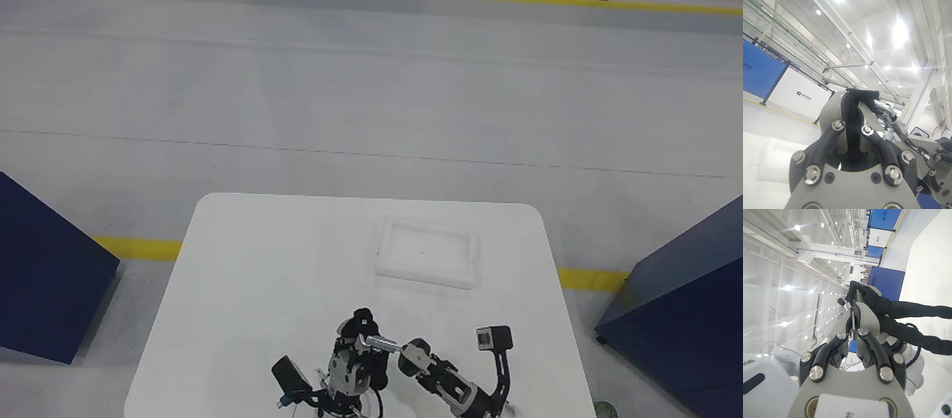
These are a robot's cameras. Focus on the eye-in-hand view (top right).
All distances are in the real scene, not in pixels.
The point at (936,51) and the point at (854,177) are 4.86 m apart.
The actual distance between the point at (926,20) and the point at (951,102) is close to 4.85 m.
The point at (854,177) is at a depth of 0.06 m.
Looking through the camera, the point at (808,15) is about 4.60 m away.
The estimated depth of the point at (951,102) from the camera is 5.44 m.
